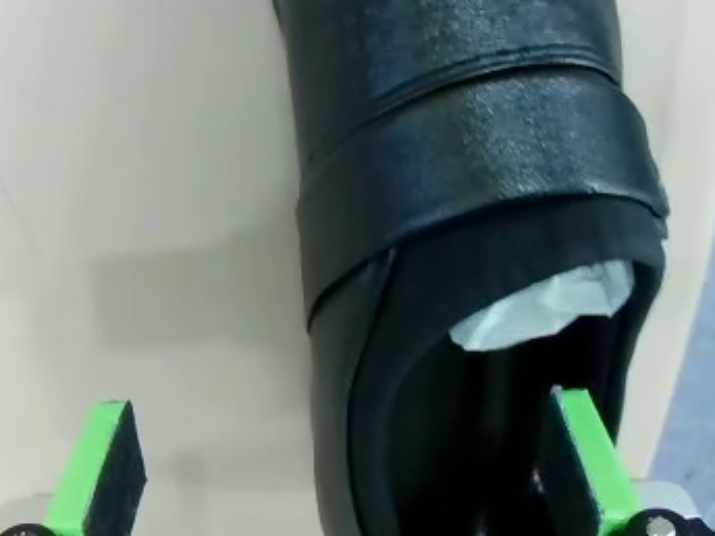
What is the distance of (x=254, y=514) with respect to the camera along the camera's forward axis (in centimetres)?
24.5

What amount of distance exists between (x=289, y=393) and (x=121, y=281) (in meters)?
0.062

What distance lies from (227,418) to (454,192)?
0.136 meters

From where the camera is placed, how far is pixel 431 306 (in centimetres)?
12.2

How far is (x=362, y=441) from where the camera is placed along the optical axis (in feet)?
0.451

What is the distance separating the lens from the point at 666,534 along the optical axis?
0.091m

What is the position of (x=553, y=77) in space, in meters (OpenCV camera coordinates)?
(0.034, -0.032, 0.122)

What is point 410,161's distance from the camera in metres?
0.125

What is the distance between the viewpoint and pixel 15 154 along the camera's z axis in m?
0.186

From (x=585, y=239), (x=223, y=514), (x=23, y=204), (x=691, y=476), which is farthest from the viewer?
(x=691, y=476)

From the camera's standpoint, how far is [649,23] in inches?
8.31

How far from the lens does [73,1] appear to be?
0.575ft

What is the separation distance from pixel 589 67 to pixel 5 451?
201mm

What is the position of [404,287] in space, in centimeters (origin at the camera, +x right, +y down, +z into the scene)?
(0.8, 0.3, 12.4)

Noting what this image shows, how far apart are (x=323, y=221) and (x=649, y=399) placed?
0.180 metres

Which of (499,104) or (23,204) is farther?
(23,204)

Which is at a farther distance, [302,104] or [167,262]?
[167,262]

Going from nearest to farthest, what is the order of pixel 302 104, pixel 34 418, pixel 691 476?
pixel 302 104, pixel 34 418, pixel 691 476

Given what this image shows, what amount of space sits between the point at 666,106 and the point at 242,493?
0.186m

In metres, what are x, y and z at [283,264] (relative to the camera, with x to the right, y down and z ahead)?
(-0.021, -0.001, 0.214)

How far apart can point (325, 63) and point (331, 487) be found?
0.276 ft

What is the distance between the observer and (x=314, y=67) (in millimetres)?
146

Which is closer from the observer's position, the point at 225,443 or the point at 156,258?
the point at 156,258
